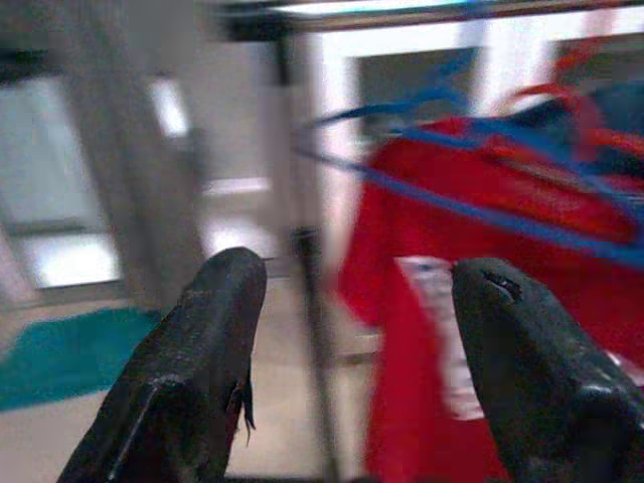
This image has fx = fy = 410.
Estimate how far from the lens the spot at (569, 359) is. It's about 6.2 centimetres away.
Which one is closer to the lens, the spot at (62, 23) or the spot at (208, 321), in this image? I'd say the spot at (208, 321).
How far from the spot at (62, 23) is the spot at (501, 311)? Estimated: 107.0 centimetres.
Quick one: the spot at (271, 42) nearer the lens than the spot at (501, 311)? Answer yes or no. no
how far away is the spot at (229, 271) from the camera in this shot I'd say 8.5 centimetres.
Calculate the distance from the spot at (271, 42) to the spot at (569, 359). Around 28.5 centimetres, point to point.
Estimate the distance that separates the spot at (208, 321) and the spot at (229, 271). Close to 1.7 centimetres.
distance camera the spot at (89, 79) Estimated at 89.1 centimetres.
